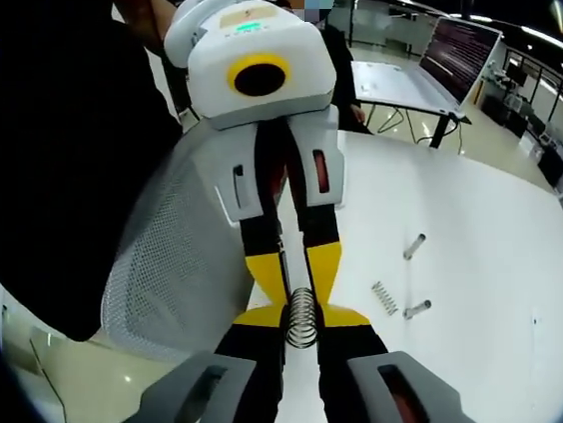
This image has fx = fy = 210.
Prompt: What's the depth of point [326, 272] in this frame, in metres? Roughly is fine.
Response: The camera is separated from point [326, 272] by 0.12 m.

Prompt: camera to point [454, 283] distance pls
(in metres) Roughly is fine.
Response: The distance between the lens and point [454, 283] is 0.24 m.

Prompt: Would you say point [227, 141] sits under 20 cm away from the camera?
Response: Yes.

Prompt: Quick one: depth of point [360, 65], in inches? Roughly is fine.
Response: The camera is separated from point [360, 65] by 20 in.

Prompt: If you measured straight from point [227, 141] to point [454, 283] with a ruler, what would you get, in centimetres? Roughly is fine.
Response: The distance from point [227, 141] to point [454, 283] is 37 cm.

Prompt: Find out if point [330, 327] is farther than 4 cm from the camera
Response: Yes.

